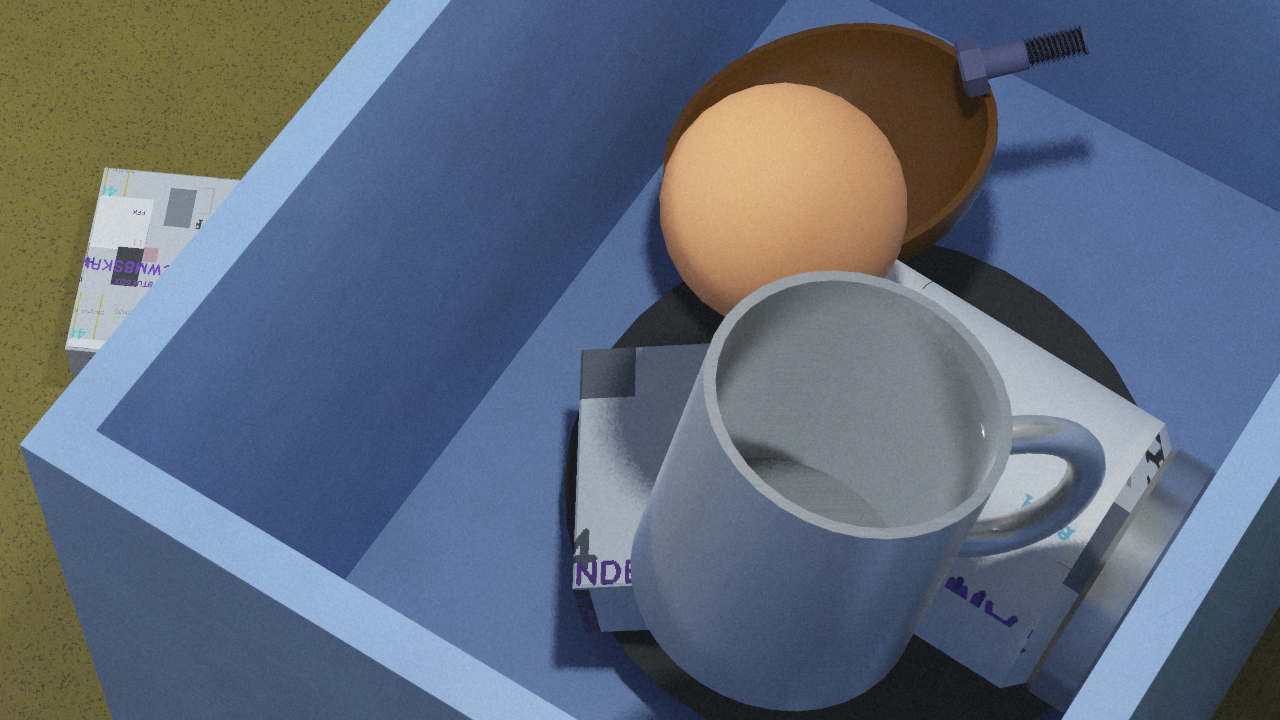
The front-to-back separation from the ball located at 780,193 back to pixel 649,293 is 21.7 cm.
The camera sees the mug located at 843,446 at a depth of 88.3 cm.
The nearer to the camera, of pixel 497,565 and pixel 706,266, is pixel 706,266.
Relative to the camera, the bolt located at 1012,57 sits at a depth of 100.3 cm.
